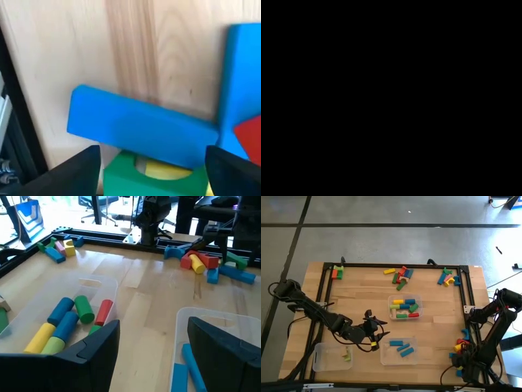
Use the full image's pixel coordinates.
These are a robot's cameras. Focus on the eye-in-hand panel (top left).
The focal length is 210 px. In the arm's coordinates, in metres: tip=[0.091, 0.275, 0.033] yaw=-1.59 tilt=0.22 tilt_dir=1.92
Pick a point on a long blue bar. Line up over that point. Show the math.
Long blue bar: pixel (139, 135)
Spot straight below the gripper: (159, 136)
Gap right in the image ≈ -0.012 m
Gap up in the image ≈ 0.000 m
Image right, in the arm's axes = (cos(yaw), sin(yaw)) = (cos(-1.59), sin(-1.59)) = (-0.019, -1.000)
Image up, in the arm's axes = (-sin(yaw), cos(yaw)) = (1.000, -0.019)
Move = gap right × image right + gap up × image up = -0.012 × (-0.019, -1.000) + 0.000 × (1.000, -0.019) = (0.000, 0.012) m
New position = tip + move = (0.091, 0.275) + (0.000, 0.012) = (0.091, 0.287) m
Distance to move = √(0.000² + 0.012²) = 0.012 m
Lined up already (within 0.02 m)? 0.012 < 0.02, so yes
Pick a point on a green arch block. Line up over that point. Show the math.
Green arch block: pixel (155, 191)
Spot straight below the gripper: (159, 136)
Gap right in the image ≈ 0.001 m
Gap up in the image ≈ -0.023 m
Image right, in the arm's axes = (cos(yaw), sin(yaw)) = (cos(-1.59), sin(-1.59)) = (-0.019, -1.000)
Image up, in the arm's axes = (-sin(yaw), cos(yaw)) = (1.000, -0.019)
Move = gap right × image right + gap up × image up = 0.001 × (-0.019, -1.000) + (-0.023) × (1.000, -0.019) = (-0.023, -0.001) m
New position = tip + move = (0.091, 0.275) + (-0.023, -0.001) = (0.068, 0.274) m
Distance to move = √((-0.023)² + (-0.001)²) = 0.023 m
Lined up already (within 0.02 m)? 0.023 ≥ 0.02, so no
